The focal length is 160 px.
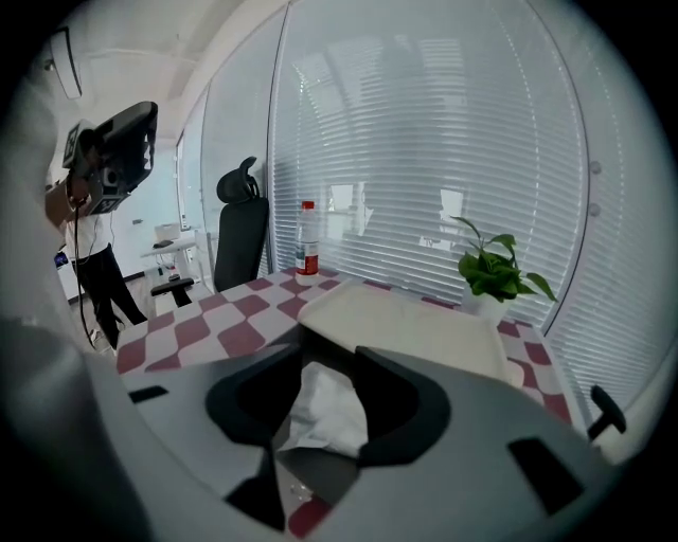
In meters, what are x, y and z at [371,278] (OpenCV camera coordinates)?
(0.135, 0.025, 0.521)

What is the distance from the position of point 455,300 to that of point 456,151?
0.397 m

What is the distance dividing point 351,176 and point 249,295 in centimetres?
45.9

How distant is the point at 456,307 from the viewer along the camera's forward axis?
1.222 feet

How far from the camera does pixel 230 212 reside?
682 mm

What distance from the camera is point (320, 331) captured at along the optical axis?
0.181 meters

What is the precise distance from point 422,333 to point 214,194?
149.3 centimetres

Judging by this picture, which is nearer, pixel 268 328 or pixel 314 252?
pixel 268 328

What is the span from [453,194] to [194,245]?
5.120 feet

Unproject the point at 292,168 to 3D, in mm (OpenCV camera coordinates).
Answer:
(-150, -412, 569)

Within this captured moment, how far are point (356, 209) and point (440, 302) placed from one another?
1.237 ft

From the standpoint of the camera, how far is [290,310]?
337 millimetres

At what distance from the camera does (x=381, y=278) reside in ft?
1.640

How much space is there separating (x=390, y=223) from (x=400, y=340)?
36.1 centimetres

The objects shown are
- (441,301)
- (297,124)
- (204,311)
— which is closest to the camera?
(204,311)

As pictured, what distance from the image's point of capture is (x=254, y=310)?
1.070ft

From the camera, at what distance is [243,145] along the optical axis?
0.690 m

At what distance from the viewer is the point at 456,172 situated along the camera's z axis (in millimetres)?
302

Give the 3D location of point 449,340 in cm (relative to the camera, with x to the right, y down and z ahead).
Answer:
(14.0, 8.1, 15.4)

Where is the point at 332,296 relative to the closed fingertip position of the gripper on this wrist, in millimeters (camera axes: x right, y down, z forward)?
(9, -14, 136)

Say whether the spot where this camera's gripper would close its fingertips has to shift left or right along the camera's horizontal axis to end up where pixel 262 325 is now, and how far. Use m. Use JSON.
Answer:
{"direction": "left", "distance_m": 0.123}

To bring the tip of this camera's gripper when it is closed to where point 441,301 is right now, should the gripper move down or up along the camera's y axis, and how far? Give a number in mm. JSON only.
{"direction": "down", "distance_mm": 34}

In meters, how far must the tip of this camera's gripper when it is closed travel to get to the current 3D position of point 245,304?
0.306

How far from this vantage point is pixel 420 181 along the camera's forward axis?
0.359 metres

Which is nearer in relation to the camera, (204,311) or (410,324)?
(410,324)

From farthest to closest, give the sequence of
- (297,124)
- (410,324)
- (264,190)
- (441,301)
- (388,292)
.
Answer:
(264,190) → (297,124) → (441,301) → (388,292) → (410,324)

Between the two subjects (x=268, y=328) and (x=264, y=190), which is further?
(x=264, y=190)
